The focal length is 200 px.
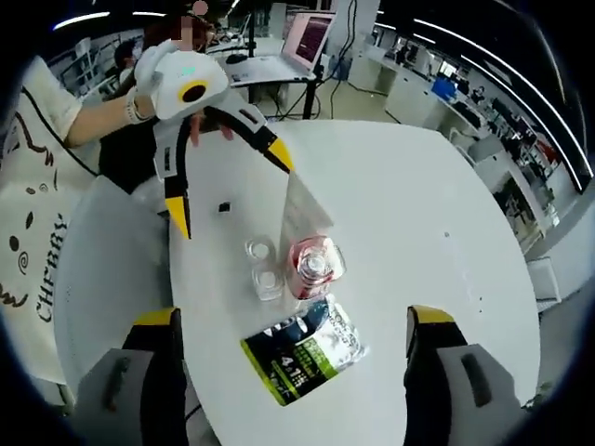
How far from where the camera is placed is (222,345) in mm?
230

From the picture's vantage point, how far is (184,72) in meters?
0.105

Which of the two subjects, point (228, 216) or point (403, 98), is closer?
point (228, 216)

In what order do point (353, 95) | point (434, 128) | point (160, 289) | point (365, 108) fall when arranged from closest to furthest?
point (160, 289), point (434, 128), point (365, 108), point (353, 95)

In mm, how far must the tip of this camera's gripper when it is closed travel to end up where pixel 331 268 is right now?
31

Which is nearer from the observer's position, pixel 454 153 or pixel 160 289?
pixel 160 289

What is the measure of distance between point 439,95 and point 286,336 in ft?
8.965

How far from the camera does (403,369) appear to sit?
0.223 m

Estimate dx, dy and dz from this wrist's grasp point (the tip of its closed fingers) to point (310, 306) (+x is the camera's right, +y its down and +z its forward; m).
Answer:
(0.012, 0.069, 0.149)

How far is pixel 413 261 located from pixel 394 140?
1.486ft

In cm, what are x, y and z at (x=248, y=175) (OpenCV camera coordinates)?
(-9.8, -10.4, 40.6)

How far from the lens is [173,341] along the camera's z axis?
0.217ft

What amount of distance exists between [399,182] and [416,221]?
0.399ft

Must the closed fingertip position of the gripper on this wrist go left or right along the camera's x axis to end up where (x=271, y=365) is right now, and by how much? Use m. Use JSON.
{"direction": "left", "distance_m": 0.044}

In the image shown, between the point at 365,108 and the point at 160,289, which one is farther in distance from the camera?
the point at 365,108

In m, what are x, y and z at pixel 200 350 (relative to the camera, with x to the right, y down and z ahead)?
(-0.137, 0.185, 0.218)

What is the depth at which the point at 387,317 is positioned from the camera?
275 millimetres

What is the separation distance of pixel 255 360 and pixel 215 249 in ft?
0.621

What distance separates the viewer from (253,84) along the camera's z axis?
451mm

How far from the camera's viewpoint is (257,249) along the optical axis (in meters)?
0.191

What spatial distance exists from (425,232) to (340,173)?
9.63 inches

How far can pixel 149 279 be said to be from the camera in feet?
0.863

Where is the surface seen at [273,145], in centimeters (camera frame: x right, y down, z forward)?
(-2.4, -8.9, 21.1)

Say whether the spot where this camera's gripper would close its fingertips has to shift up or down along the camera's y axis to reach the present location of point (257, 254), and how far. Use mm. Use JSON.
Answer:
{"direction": "up", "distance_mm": 25}

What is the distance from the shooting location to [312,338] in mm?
247

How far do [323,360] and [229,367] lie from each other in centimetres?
13.5

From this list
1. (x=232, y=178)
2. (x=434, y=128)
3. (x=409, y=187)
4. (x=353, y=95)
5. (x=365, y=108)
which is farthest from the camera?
(x=353, y=95)
